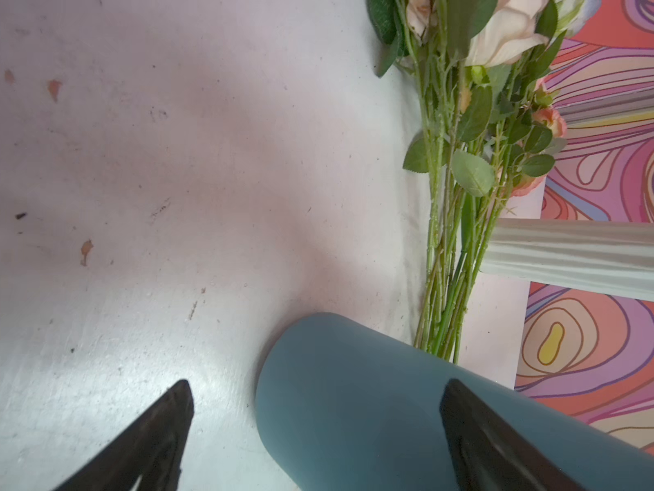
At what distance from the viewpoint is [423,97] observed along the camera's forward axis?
9.54 inches

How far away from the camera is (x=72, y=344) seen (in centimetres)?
11.9

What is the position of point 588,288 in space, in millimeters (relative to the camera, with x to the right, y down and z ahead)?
(316, 49, 346)

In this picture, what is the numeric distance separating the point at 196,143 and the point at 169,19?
56 mm

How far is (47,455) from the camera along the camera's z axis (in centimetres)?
11.6

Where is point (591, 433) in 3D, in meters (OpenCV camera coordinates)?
(0.096, 0.064, 0.105)

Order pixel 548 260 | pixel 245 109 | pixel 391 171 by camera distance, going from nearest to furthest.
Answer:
pixel 245 109 < pixel 391 171 < pixel 548 260

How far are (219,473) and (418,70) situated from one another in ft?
1.034

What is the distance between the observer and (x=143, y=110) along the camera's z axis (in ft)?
0.420

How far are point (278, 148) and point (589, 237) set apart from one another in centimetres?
37.5

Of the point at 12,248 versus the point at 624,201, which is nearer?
the point at 12,248

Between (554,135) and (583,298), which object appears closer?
(554,135)

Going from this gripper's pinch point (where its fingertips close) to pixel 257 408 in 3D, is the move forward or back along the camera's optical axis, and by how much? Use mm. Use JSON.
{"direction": "forward", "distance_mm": 79}

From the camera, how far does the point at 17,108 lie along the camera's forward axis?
101 millimetres

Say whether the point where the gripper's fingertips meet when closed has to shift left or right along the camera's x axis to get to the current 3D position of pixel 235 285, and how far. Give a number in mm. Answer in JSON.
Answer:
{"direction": "left", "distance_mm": 53}

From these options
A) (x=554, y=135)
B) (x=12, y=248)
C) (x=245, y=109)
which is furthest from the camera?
(x=554, y=135)

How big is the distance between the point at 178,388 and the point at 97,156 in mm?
102

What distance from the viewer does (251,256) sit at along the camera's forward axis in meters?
0.173

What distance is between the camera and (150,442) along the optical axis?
0.231 ft

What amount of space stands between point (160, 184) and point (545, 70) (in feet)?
1.378

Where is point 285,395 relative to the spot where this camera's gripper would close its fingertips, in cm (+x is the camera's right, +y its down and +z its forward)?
(-2.1, 3.2, 6.4)

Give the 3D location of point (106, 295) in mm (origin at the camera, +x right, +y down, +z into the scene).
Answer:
(-104, 22, 125)

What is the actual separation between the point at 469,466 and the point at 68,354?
0.162 meters

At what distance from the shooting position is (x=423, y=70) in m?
0.233

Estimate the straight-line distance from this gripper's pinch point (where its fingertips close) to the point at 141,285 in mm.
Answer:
102

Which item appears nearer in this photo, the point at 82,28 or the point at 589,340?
the point at 82,28

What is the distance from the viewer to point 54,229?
0.365ft
